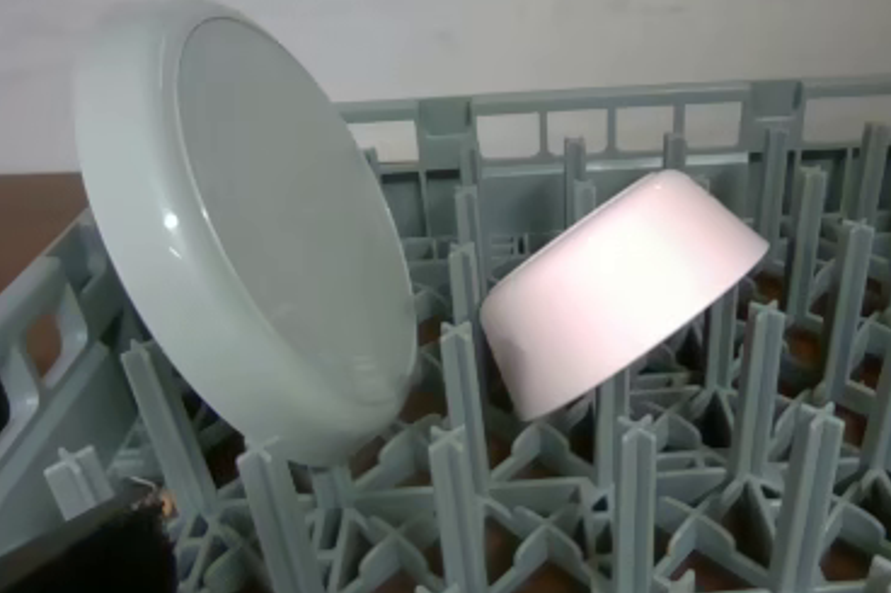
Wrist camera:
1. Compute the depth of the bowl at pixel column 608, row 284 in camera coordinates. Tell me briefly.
It's 26.7 cm away.
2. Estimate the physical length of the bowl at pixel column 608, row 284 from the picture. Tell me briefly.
I make the bowl at pixel column 608, row 284 about 10.3 cm.
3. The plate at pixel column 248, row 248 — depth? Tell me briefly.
Depth: 24.1 cm.
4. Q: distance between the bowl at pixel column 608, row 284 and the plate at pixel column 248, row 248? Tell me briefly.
Estimated: 11.6 cm.
